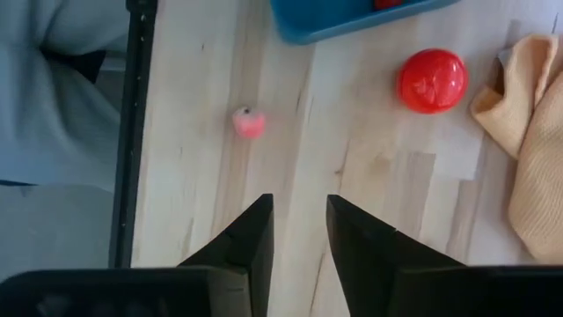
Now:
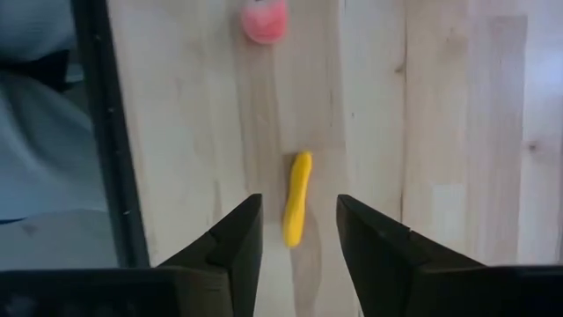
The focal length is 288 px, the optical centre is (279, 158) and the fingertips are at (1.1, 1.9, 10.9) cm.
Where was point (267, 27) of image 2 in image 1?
[248, 131]
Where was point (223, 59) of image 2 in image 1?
[216, 138]
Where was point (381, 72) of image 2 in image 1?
[325, 171]
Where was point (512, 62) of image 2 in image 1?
[420, 182]
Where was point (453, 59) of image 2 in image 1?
[378, 172]
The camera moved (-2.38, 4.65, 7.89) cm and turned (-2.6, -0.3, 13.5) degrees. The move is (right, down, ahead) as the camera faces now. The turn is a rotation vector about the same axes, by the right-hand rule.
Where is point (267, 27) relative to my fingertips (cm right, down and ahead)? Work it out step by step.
Same point in image 1: (248, 131)
Lens distortion: small
Corrected for the turn = (248, 131) rotated by (2.6, 0.3, -13.5) degrees = (242, 126)
Disparity in y = 126 - 27 = 99 px
Pixels from centre = 126 - 158 = -32 px
Depth = (focal length * move down - pixels from centre * move ahead) / disparity = (288 * 4.65 - (-32) * 7.89) / 99 = (1339.2 - (-252.48)) / 99 = 1591.68 / 99 = 16.1 cm
Right of the camera = (x - centre x) * depth / focal length = (267 - 279) * 16.1 / 288 = -0.7 cm
Down from the camera = (y - centre y) * depth / focal length = (27 - 158) * 16.1 / 288 = -7.3 cm
Offset = (right, down, depth) - fingertips = (-0.7, -7.3, 16.1) - (1.1, 1.9, 10.9) = (-1.8, -9.2, 5.2) cm
Is that point where the fingertips would close? no
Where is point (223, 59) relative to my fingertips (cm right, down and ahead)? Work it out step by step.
Same point in image 1: (216, 138)
Lens distortion: small
Corrected for the turn = (216, 138) rotated by (2.6, 0.3, -13.5) degrees = (213, 140)
Disparity in y = 140 - 59 = 81 px
Pixels from centre = 140 - 158 = -18 px
Depth = (focal length * move down - pixels from centre * move ahead) / disparity = (288 * 4.65 - (-18) * 7.89) / 81 = (1339.2 - (-142.02)) / 81 = 1481.22 / 81 = 18.3 cm
Right of the camera = (x - centre x) * depth / focal length = (223 - 279) * 18.3 / 288 = -3.6 cm
Down from the camera = (y - centre y) * depth / focal length = (59 - 158) * 18.3 / 288 = -6.3 cm
Offset = (right, down, depth) - fingertips = (-3.6, -6.3, 18.3) - (1.1, 1.9, 10.9) = (-4.7, -8.2, 7.4) cm
Is that point where the fingertips would close? no
